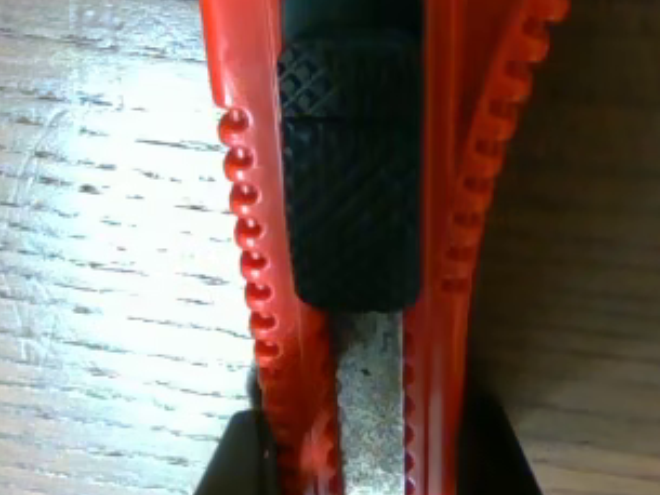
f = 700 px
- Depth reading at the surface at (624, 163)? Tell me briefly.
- Looks like 7.6 centimeters.
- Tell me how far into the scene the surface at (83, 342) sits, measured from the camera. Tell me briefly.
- Looks like 10.1 centimeters.
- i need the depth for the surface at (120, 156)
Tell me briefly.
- Roughly 8.5 centimeters.
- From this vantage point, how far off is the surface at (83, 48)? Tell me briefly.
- Close to 7.8 centimeters.
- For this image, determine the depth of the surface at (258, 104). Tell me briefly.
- Maybe 6.5 centimeters.
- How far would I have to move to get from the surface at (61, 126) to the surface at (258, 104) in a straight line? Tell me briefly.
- approx 3.1 centimeters
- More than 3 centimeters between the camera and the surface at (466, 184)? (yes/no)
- yes
